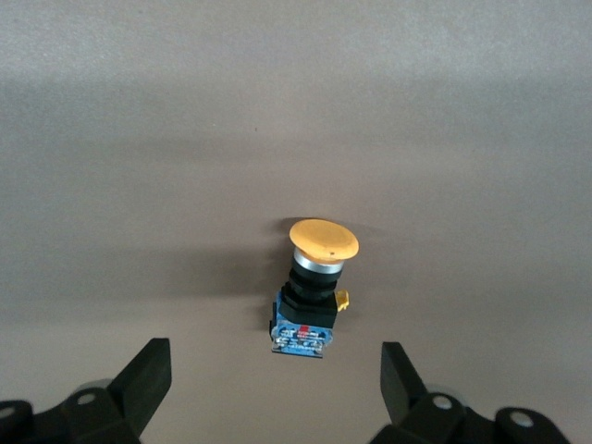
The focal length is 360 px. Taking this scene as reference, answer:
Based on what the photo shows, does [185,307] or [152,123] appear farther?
[185,307]

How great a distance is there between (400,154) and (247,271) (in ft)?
0.38

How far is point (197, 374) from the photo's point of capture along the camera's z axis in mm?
255

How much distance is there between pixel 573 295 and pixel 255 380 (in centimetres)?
22.9

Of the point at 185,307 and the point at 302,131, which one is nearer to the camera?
the point at 302,131

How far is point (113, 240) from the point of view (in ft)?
0.70

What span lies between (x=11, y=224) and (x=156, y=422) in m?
0.17

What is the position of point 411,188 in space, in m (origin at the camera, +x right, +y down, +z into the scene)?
(0.066, -0.022, 0.209)

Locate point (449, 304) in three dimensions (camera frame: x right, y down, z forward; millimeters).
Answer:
(102, 53, 241)

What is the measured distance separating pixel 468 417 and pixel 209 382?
0.660ft

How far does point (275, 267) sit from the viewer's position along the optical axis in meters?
0.23

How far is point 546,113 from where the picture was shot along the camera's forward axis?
7.75 inches

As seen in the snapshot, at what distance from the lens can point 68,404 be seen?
102 mm

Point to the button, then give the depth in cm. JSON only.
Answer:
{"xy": [312, 282], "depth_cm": 19.5}

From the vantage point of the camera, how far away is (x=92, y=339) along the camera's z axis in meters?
0.24

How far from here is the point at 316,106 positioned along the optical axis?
0.623 feet

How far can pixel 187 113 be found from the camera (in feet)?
0.62

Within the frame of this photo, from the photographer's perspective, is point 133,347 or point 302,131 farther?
point 133,347
